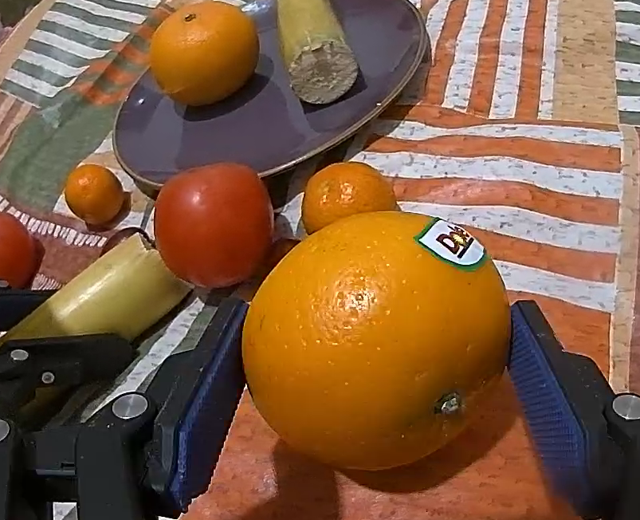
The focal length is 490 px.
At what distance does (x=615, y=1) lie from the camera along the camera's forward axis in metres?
0.217

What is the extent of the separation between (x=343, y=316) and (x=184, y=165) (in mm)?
189

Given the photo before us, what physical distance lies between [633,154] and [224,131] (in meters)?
0.208

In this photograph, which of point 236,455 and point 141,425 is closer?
point 141,425

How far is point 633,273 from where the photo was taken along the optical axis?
15.6cm

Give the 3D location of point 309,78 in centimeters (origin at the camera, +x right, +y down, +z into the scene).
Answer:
(-0.6, -9.0, 23.5)

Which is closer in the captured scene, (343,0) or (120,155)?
(120,155)

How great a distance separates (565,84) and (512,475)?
189mm

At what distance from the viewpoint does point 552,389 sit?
0.271 feet

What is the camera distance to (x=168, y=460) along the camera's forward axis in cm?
7.4

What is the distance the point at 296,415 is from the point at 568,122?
179 millimetres

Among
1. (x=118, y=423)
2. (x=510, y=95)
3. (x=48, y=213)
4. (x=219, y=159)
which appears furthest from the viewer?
(x=48, y=213)

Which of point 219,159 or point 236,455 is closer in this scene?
point 236,455

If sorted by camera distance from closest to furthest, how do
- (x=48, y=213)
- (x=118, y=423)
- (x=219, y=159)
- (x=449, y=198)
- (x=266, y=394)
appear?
(x=118, y=423)
(x=266, y=394)
(x=449, y=198)
(x=219, y=159)
(x=48, y=213)

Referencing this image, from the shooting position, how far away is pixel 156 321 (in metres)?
0.200

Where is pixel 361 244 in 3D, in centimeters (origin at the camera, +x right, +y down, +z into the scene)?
(0.8, -0.3, 9.9)

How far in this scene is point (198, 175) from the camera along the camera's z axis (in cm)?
17.6

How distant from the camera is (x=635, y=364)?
14.3 centimetres

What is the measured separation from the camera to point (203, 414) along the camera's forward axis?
0.086 meters

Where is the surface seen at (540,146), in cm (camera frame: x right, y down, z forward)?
(9.2, -4.6, 18.8)

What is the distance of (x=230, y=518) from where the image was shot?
13.5 centimetres

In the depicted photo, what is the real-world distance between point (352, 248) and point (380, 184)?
8.8 centimetres

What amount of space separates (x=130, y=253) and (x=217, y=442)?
12.3 cm
